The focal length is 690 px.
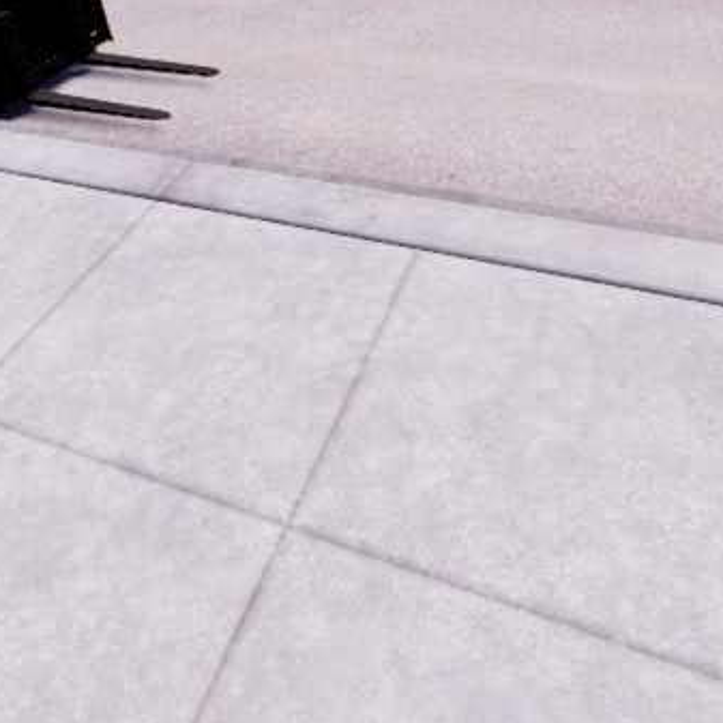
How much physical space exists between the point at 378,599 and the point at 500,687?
336 mm

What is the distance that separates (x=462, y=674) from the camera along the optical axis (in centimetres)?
174

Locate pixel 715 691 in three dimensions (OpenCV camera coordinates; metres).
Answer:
(0.78, 0.71, 1.70)

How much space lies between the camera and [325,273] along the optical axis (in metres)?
2.68

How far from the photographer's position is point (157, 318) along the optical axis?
2558mm

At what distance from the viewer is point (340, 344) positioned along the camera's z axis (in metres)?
2.43

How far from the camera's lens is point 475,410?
2.22 m

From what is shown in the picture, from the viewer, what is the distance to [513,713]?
1689 mm

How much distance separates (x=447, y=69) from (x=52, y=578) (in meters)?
3.76

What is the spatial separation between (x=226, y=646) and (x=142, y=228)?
182cm

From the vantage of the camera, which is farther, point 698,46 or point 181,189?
point 698,46

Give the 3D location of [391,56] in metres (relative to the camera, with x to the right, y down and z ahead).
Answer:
(0.20, -2.14, 4.53)

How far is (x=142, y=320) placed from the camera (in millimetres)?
2555

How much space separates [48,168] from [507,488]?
8.79 ft

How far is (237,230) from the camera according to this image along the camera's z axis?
2888 mm

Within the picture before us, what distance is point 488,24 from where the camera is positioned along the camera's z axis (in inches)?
189

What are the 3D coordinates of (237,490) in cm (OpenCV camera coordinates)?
(-37, 36, 208)

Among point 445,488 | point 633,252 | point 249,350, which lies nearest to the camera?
point 445,488

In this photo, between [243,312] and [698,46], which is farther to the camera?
[698,46]

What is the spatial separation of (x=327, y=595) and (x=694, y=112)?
11.2ft

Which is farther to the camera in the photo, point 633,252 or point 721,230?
point 721,230

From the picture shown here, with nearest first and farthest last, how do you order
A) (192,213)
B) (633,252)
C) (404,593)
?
(404,593) → (633,252) → (192,213)

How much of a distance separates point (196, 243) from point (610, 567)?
1931 millimetres
